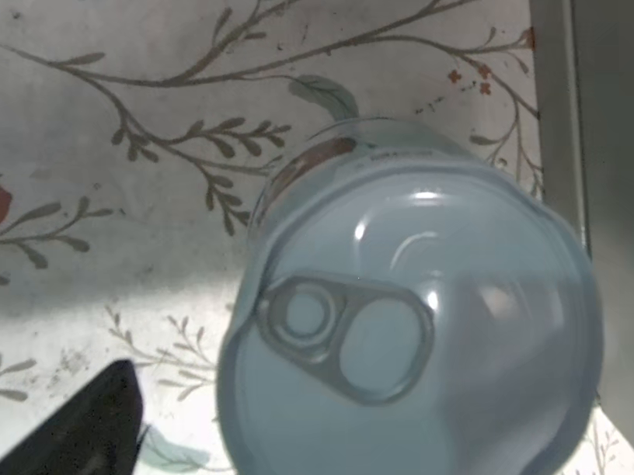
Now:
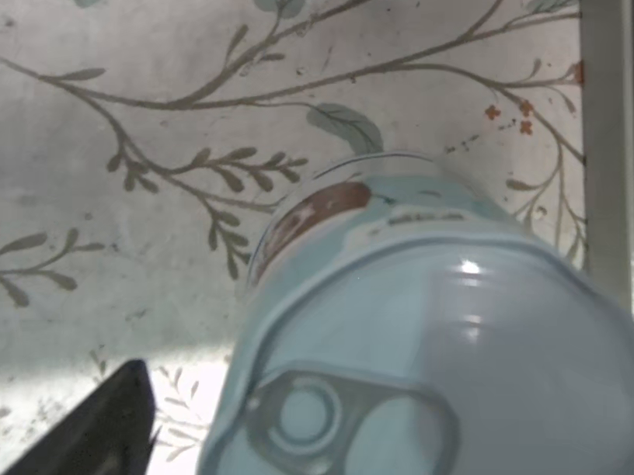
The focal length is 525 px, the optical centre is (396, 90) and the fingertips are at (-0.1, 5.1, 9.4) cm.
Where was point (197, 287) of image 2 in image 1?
[198, 244]
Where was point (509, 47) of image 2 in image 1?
[466, 17]
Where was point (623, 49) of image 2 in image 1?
[563, 8]
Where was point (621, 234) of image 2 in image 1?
[570, 179]
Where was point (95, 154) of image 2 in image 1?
[100, 129]
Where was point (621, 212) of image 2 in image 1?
[570, 159]
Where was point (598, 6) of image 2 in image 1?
out of view
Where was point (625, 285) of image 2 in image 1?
[574, 220]
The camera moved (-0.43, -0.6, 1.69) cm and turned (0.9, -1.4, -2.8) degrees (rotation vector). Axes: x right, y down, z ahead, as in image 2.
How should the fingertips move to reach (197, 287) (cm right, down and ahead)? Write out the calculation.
Match in image 1: (198, 244)
Lens distortion: small
Corrected for the turn = (198, 244) rotated by (-0.9, 1.4, 2.8) degrees = (204, 242)
Shift in y = 242 - 287 = -45 px
Pixels from centre = 242 - 90 = 152 px
Depth = (focal length * move down - pixels from centre * move ahead) / shift = (525 * (-0.6) - 152 * 1.69) / (-45) = (-315 - 256.88) / (-45) = -571.88 / (-45) = 12.7 cm
Right of the camera: about -4.8 cm
Down from the camera: about 4.5 cm
Offset = (right, down, depth) - fingertips = (-4.8, 4.5, 12.7) - (-0.1, 5.1, 9.4) = (-4.7, -0.6, 3.3) cm
Between the fingers? no
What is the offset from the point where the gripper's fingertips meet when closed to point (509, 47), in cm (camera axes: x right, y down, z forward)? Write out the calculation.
Match in image 1: (466, 17)
Lens distortion: small
Corrected for the turn = (466, 17) rotated by (-0.9, 1.4, 2.8) degrees = (482, 29)
Shift in x = 482 - 509 = -27 px
Pixels from centre = 482 - 396 = 86 px
Depth = (focal length * move right - pixels from centre * move ahead) / shift = (525 * (-0.43) - 86 * 1.69) / (-27) = (-225.75 - 145.34) / (-27) = -371.09 / (-27) = 13.7 cm
Right of the camera = (x - centre x) * depth / focal length = (509 - 396) * 13.7 / 525 = 2.9 cm
Down from the camera = (y - centre y) * depth / focal length = (47 - 90) * 13.7 / 525 = -1.1 cm
Offset = (right, down, depth) - fingertips = (2.9, -1.1, 13.7) - (-0.1, 5.1, 9.4) = (3.0, -6.2, 4.3) cm
Between the fingers? no
